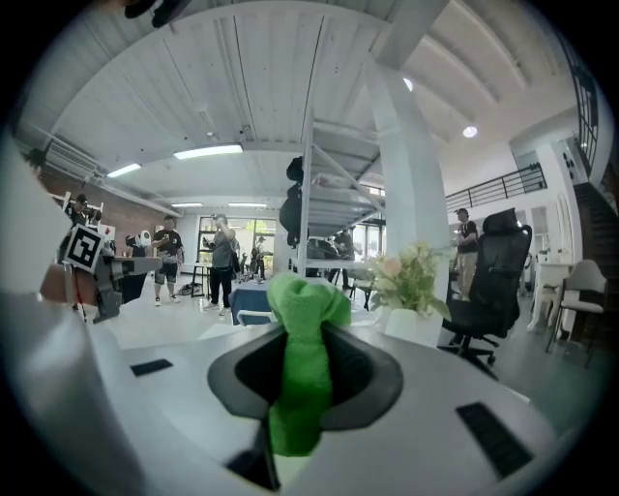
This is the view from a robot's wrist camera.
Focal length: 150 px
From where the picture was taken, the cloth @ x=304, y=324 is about 8 centimeters away.
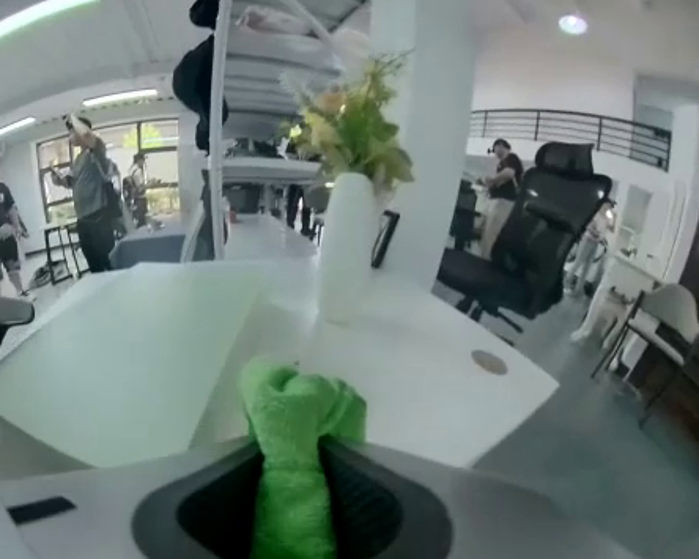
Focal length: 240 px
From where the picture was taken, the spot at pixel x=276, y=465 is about 7 centimeters away.
